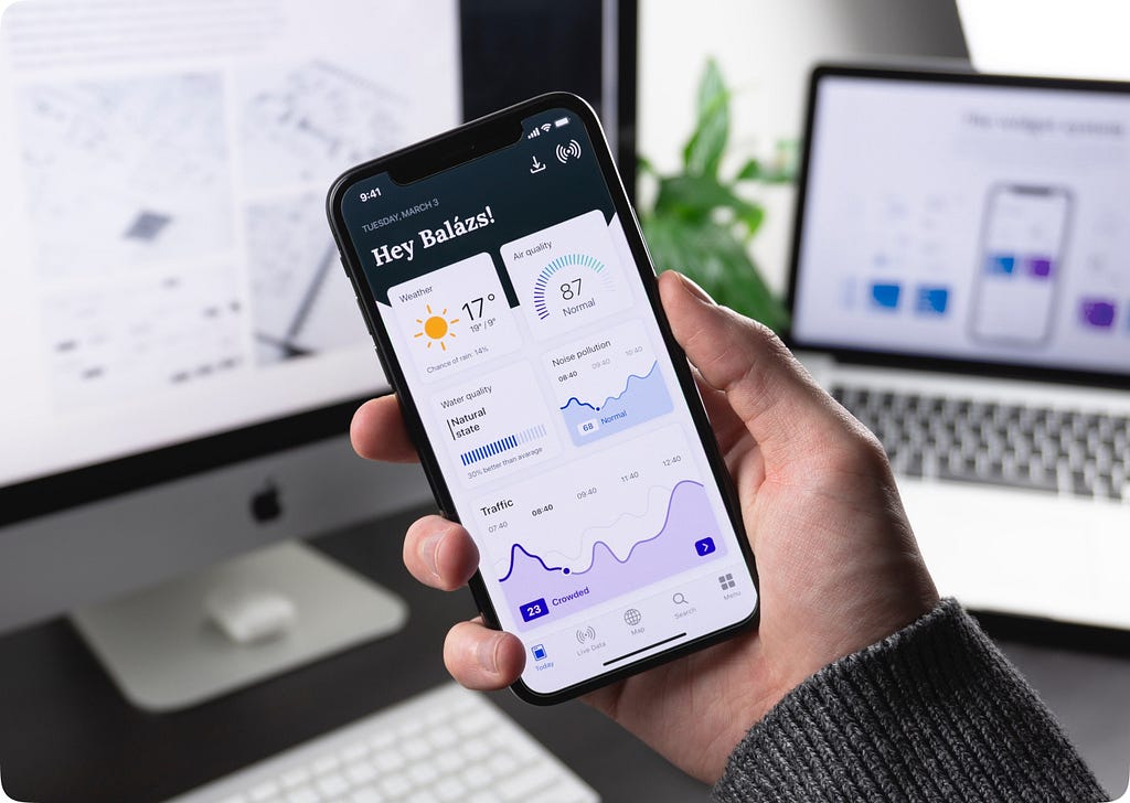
the phone bezel longest visible dimension: 140 millimeters.
required jaw opening for the phone bezel: 69 millimeters.
camera range to the phone bezel: 411 millimeters.
